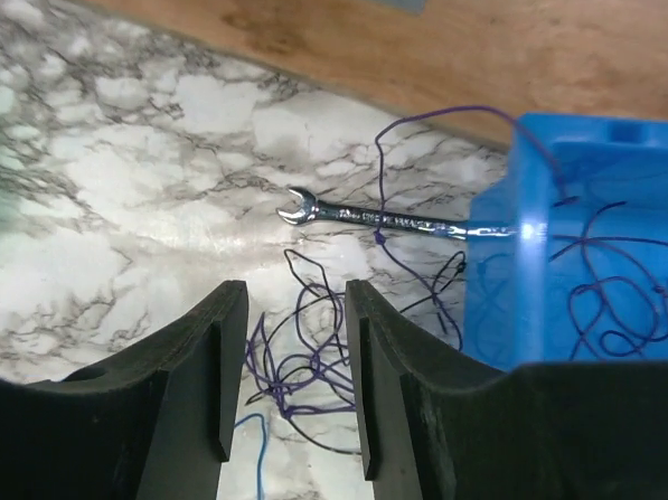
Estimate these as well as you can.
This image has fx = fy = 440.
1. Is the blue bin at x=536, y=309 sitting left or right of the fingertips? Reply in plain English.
The blue bin at x=536, y=309 is positioned to the gripper's right.
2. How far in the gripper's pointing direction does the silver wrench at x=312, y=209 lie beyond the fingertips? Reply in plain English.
Along where the gripper points, the separation between its tips and the silver wrench at x=312, y=209 is 0.108 metres.
